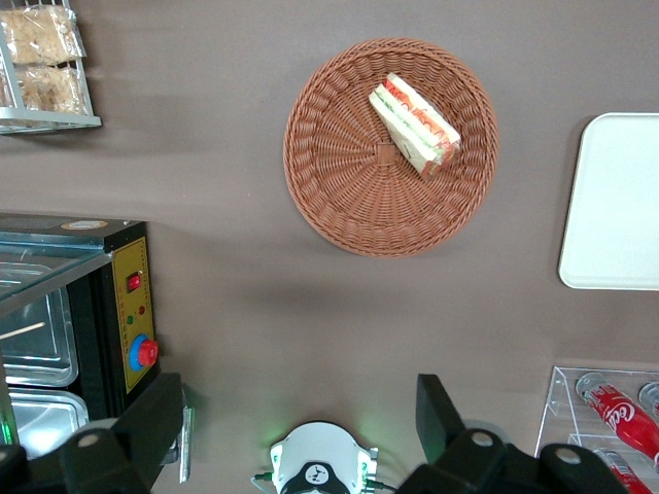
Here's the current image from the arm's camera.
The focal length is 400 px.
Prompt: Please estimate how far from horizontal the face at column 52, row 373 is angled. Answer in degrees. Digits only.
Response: 29

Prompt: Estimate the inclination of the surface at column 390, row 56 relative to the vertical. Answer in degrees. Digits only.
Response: 25

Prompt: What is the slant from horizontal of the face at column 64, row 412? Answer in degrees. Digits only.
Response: 3

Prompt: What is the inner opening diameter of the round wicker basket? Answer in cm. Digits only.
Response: 27.5

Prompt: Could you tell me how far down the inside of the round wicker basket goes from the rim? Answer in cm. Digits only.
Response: 4.3

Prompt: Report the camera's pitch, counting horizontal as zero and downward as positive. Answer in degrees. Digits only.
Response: 74

